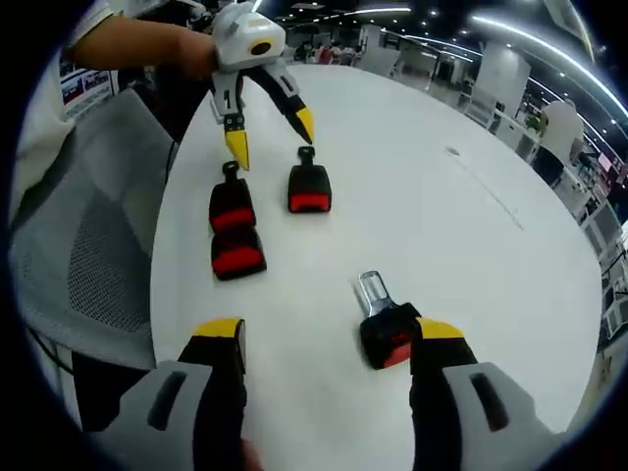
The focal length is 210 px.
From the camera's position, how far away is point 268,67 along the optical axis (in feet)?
0.62

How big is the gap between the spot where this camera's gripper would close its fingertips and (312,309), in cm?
6.0

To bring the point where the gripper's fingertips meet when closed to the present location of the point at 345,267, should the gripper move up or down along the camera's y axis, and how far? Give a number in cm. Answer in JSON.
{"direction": "up", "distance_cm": 2.9}

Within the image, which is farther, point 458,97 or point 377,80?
point 458,97

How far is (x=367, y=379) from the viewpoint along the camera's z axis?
0.14 metres

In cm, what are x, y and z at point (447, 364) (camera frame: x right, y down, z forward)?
(5.2, 5.2, 6.1)

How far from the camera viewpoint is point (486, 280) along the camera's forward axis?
8.43 inches

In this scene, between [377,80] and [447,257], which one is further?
[377,80]

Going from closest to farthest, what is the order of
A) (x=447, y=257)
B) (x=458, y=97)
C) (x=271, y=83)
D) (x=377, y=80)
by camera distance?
(x=271, y=83) → (x=447, y=257) → (x=377, y=80) → (x=458, y=97)

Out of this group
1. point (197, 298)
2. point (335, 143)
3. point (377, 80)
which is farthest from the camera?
point (377, 80)

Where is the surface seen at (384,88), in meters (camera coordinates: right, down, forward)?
(0.301, -0.698, 0.780)

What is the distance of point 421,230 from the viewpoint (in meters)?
0.26

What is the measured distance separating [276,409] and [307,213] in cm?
21.9

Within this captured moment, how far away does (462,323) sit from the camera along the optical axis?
17.7cm

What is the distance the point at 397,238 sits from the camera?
0.25 metres

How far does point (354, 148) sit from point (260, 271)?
31.2 cm

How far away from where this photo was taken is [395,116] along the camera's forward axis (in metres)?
0.54

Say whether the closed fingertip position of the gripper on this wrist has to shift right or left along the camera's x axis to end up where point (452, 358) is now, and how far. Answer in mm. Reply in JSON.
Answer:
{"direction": "right", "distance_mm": 51}

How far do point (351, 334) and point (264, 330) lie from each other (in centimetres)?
7.8

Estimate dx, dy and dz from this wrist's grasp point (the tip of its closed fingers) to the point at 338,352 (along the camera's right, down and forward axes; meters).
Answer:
(0.011, 0.039, 0.034)

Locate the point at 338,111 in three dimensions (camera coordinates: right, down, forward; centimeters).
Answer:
(4.8, -34.6, 50.7)

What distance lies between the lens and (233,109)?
7.49 inches

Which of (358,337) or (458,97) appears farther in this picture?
(458,97)

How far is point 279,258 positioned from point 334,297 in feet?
0.23

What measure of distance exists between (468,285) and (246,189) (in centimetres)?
29.9

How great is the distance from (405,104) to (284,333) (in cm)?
83.9

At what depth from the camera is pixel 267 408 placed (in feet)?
0.40
